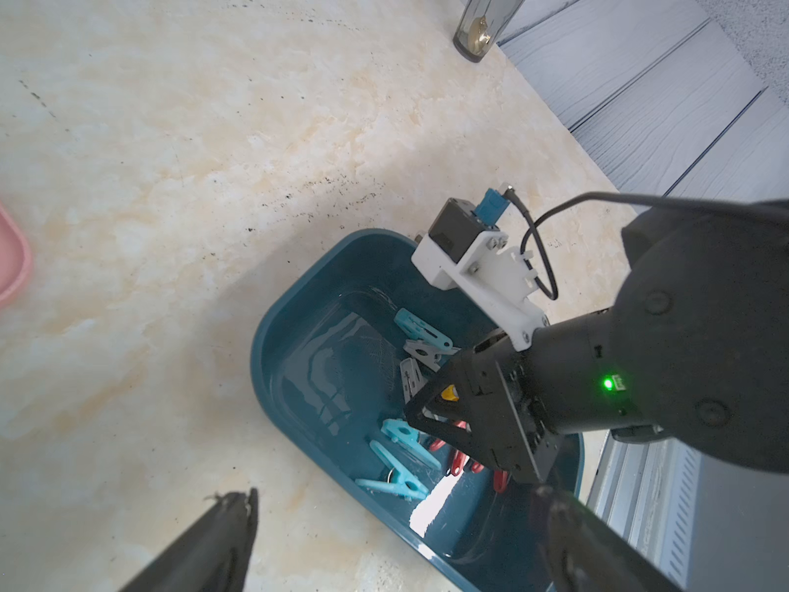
| the light blue clothespin at column 404, row 484 left-right relation to gripper | right |
| the light blue clothespin at column 404, row 484 ahead of fingertips along the gripper's axis | 9.8 centimeters |
